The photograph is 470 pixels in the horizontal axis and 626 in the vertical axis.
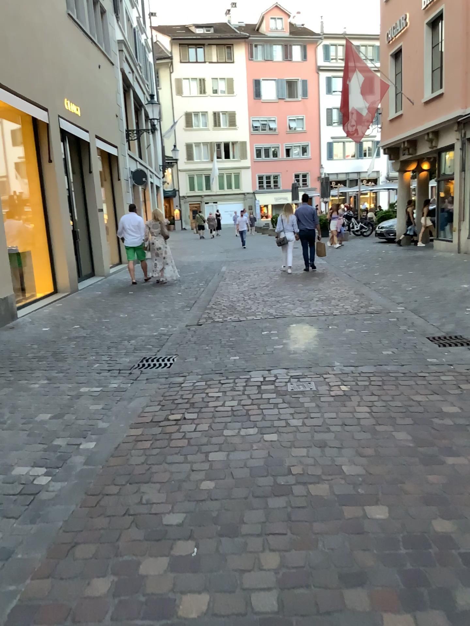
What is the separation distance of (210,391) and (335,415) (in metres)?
1.08

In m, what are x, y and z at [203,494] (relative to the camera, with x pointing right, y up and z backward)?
(-0.15, -0.92, -2.55)

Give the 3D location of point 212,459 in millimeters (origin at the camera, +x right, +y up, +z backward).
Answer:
(-118, -863, -2910)

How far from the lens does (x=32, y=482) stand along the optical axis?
283 cm

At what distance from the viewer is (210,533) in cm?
222

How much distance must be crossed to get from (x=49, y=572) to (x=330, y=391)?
2364 millimetres

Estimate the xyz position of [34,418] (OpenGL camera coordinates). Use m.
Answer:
(-1.43, -0.80, -3.71)

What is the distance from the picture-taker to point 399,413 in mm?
3359

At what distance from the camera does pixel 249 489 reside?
8.39ft

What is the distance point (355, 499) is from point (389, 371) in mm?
2020

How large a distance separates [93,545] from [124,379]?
2.35m

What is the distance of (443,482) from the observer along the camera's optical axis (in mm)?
2482

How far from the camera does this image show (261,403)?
3.72m

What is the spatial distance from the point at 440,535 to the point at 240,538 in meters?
0.81

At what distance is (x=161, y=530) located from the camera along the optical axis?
228 cm

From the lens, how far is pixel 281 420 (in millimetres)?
3383

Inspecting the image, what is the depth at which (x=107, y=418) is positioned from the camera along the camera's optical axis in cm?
367
